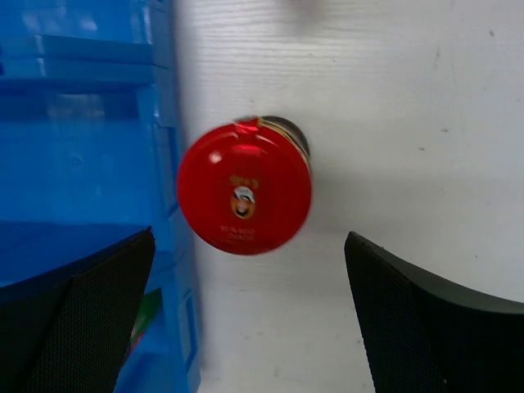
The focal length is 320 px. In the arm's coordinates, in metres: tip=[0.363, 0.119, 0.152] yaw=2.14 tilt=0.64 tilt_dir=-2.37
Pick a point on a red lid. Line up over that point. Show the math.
Red lid: at (244, 178)
Going straight down, the gripper lands at: (251, 231)
Gap right in the image ≈ -0.003 m
Gap up in the image ≈ 0.027 m
Image right, in the arm's axes = (cos(yaw), sin(yaw)) = (cos(2.14), sin(2.14)) = (-0.539, 0.842)
Image up, in the arm's axes = (-sin(yaw), cos(yaw)) = (-0.842, -0.539)
Move = gap right × image right + gap up × image up = -0.003 × (-0.539, 0.842) + 0.027 × (-0.842, -0.539) = (-0.021, -0.017) m
New position = tip + move = (0.363, 0.119) + (-0.021, -0.017) = (0.342, 0.102) m
Length of the move = √((-0.021)² + (-0.017)²) = 0.027 m
Lined up to begin with (within 0.02 m)? 0.027 ≥ 0.02, so no
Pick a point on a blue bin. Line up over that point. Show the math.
Blue bin: at (92, 149)
Going straight down, the gripper lands at: (251, 231)
Gap right in the image ≈ -0.175 m
Gap up in the image ≈ 0.023 m
Image right, in the arm's axes = (cos(yaw), sin(yaw)) = (cos(2.14), sin(2.14)) = (-0.539, 0.842)
Image up, in the arm's axes = (-sin(yaw), cos(yaw)) = (-0.842, -0.539)
Move = gap right × image right + gap up × image up = -0.175 × (-0.539, 0.842) + 0.023 × (-0.842, -0.539) = (0.075, -0.160) m
New position = tip + move = (0.363, 0.119) + (0.075, -0.160) = (0.438, -0.041) m
Length of the move = √(0.075² + (-0.160)²) = 0.177 m
Lined up to begin with (within 0.02 m)? 0.177 ≥ 0.02, so no
